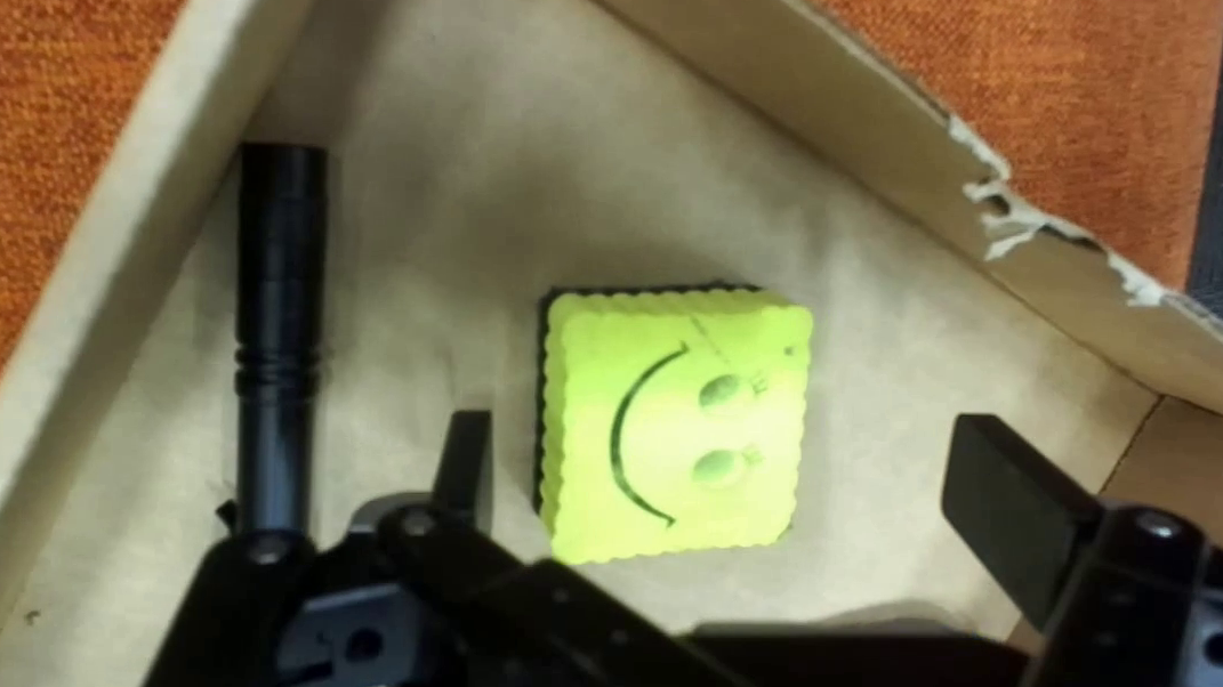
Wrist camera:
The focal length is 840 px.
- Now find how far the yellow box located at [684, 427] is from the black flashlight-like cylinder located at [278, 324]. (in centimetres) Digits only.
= 7.9
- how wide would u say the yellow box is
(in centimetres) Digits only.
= 5.3
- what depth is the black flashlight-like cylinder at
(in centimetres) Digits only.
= 15.4
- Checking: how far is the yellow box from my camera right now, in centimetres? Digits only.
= 16.2
